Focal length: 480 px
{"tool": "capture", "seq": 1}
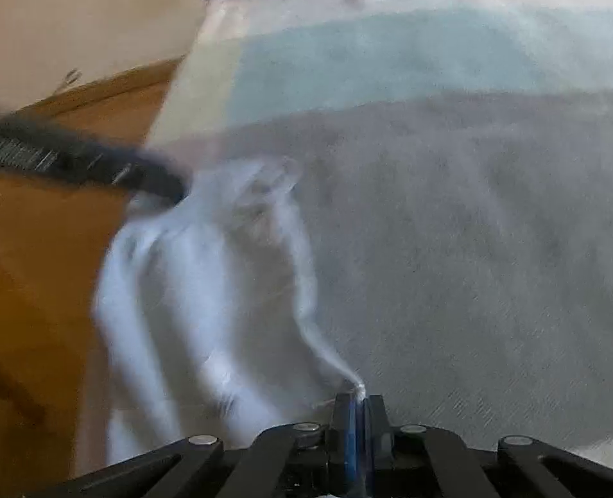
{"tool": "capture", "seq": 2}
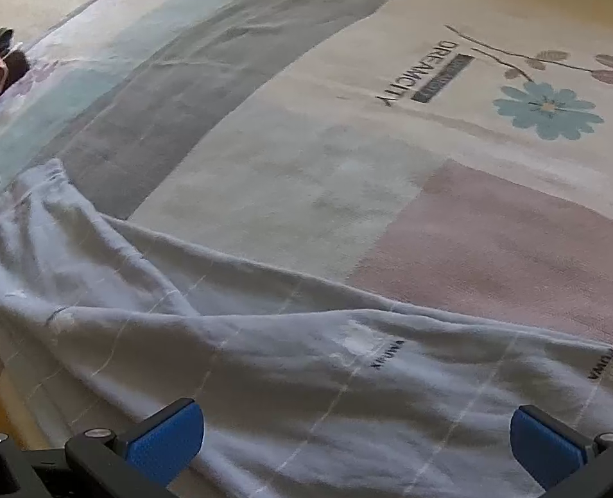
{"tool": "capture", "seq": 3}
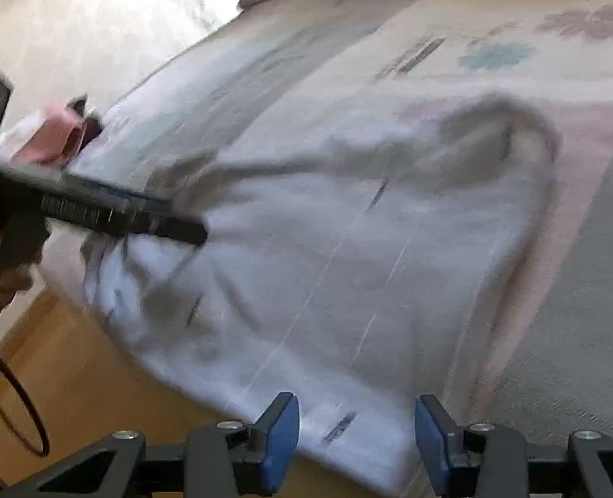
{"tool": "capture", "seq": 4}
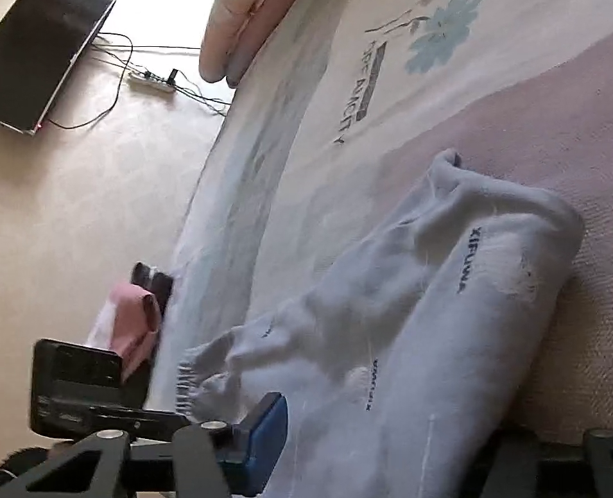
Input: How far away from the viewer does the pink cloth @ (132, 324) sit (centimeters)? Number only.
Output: 93.2
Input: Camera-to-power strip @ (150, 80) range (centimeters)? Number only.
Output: 186.8
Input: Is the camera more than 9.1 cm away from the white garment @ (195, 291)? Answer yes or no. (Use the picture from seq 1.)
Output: Yes.
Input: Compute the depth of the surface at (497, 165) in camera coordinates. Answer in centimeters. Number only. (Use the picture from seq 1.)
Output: 24.6
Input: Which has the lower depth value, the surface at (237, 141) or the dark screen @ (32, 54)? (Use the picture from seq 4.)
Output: surface at (237, 141)
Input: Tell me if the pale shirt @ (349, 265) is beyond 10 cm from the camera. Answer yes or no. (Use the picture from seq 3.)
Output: Yes.
